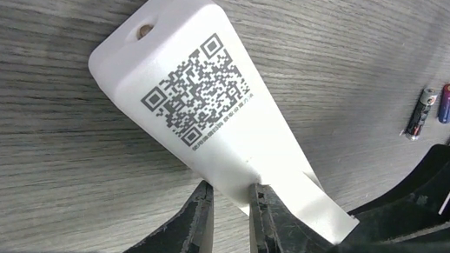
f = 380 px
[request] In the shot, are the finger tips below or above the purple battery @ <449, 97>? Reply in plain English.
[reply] The finger tips appear below the purple battery @ <449, 97> in the shot.
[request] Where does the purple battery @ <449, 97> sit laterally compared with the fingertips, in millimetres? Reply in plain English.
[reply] The off-center distance of the purple battery @ <449, 97> from the gripper centerline is 170 mm right.
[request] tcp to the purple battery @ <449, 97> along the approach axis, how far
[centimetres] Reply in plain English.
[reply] To be level with the purple battery @ <449, 97>, the gripper must still advance 13.8 cm.
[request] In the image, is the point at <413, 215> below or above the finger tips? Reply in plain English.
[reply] The point at <413, 215> appears below the finger tips in the image.
